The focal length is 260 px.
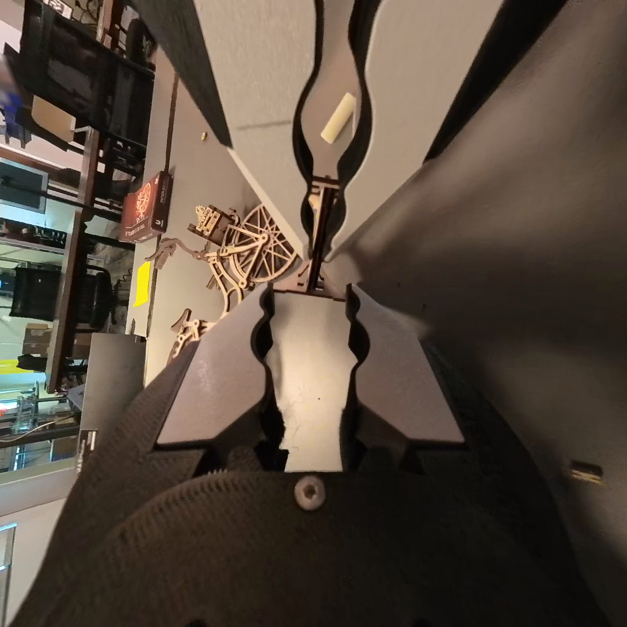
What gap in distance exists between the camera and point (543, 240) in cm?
9.7

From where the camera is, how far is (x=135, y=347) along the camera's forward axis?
49.0cm

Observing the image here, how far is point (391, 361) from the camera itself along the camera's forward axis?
8.6cm

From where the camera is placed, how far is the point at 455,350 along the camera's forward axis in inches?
4.46

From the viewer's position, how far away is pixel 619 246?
84 millimetres

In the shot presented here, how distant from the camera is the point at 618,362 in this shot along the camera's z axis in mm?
81

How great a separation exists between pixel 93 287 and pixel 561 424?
123.44 inches

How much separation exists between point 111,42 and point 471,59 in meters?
2.913

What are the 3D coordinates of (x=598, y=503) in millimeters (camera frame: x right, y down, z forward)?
(88, 59, 81)

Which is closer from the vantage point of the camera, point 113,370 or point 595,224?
point 595,224

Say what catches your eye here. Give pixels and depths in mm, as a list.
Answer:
- grey table [189, 142]: 377 mm
- yellow note [142, 285]: 482 mm
- cream peg [338, 118]: 166 mm
- pale wooden bicycle model [244, 251]: 206 mm
- dark red box [149, 210]: 417 mm
- black panel [112, 373]: 483 mm

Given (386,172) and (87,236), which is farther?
(87,236)

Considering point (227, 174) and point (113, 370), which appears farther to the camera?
point (113, 370)

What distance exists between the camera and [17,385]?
4644mm

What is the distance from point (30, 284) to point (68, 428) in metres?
2.704

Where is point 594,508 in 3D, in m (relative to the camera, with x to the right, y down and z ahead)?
(0.087, 0.061, 0.082)

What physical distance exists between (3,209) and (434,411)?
23.538 feet

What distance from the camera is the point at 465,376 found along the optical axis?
110mm
